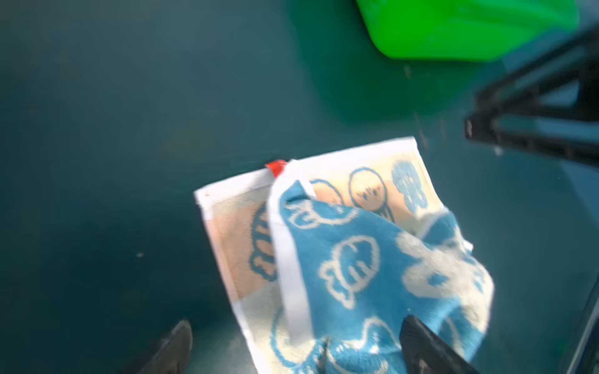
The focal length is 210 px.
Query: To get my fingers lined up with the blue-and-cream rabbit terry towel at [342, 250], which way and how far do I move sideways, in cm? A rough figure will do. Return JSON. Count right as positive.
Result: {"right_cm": 3}
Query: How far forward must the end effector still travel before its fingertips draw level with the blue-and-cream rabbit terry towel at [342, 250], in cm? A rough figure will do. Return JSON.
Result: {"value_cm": 5}
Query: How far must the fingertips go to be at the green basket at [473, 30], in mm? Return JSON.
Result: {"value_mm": 364}
